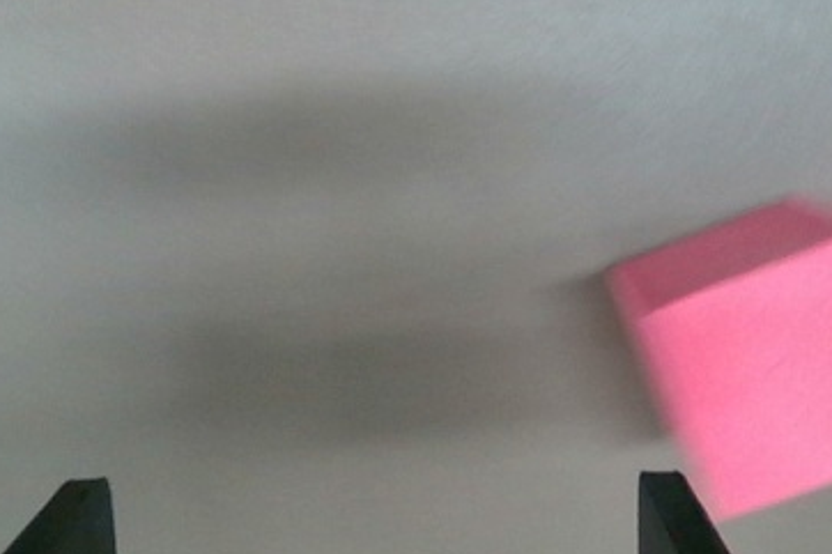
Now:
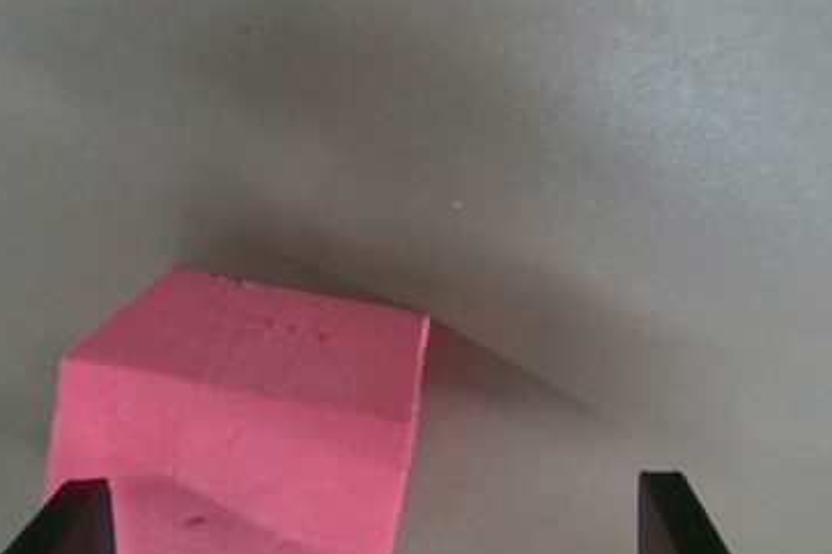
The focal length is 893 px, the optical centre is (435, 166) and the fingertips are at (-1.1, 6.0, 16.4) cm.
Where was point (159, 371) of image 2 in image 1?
[698, 292]
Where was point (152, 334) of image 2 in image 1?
[663, 282]
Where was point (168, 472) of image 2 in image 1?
[740, 347]
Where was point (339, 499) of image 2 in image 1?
out of view
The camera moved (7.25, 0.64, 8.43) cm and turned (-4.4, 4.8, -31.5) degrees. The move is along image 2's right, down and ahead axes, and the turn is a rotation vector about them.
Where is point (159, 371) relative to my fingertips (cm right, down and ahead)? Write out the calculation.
Match in image 1: (698, 292)
Lens distortion: small
Corrected for the turn = (698, 292) rotated by (4.4, -4.8, 31.5) degrees = (537, 320)
Disparity in x = 537 − 159 = 378 px
Pixels from centre = 537 − 435 = 102 px
Depth = (focal length × move right − pixels from centre × move ahead) / disparity = (893 × 7.25 − 102 × 8.43) / 378 = (6474.25 − 859.86) / 378 = 5614.39 / 378 = 14.9 cm
Right of the camera = (x − centre x) × depth / focal length = (159 − 435) × 14.9 / 893 = -4.6 cm
Down from the camera = (y − centre y) × depth / focal length = (371 − 166) × 14.9 / 893 = 3.4 cm
Offset = (right, down, depth) − fingertips = (-4.6, 3.4, 14.9) − (-1.1, 6.0, 16.4) = (-3.5, -2.6, -1.5) cm
If I closed now, would that point be between the fingertips? no
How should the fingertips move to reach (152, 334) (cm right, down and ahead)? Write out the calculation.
Match in image 1: (663, 282)
Lens distortion: small
Corrected for the turn = (663, 282) rotated by (4.4, -4.8, 31.5) degrees = (513, 294)
Disparity in x = 513 − 152 = 361 px
Pixels from centre = 513 − 435 = 78 px
Depth = (focal length × move right − pixels from centre × move ahead) / disparity = (893 × 7.25 − 78 × 8.43) / 361 = (6474.25 − 657.54) / 361 = 5816.71 / 361 = 16.1 cm
Right of the camera = (x − centre x) × depth / focal length = (152 − 435) × 16.1 / 893 = -5.1 cm
Down from the camera = (y − centre y) × depth / focal length = (334 − 166) × 16.1 / 893 = 3.0 cm
Offset = (right, down, depth) − fingertips = (-5.1, 3.0, 16.1) − (-1.1, 6.0, 16.4) = (-4.0, -3.0, -0.3) cm
If I closed now, would that point be between the fingertips? no
